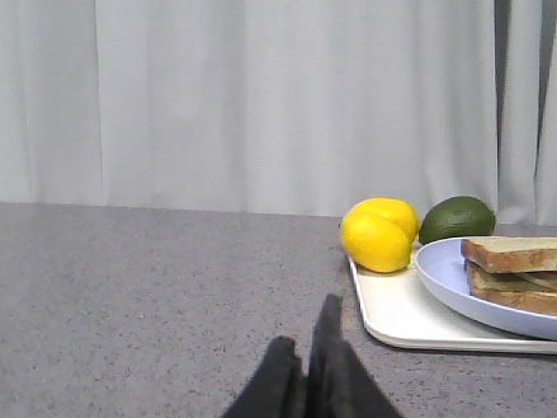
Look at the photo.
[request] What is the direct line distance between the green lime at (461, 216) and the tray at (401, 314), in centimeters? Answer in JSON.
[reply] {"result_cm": 17.1}
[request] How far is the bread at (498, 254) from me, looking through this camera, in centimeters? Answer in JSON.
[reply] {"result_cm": 53.3}
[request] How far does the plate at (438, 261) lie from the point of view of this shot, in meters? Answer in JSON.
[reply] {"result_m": 0.642}
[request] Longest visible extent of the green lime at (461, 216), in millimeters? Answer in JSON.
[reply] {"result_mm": 76}
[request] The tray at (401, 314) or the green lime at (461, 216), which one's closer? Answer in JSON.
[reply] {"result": "tray"}
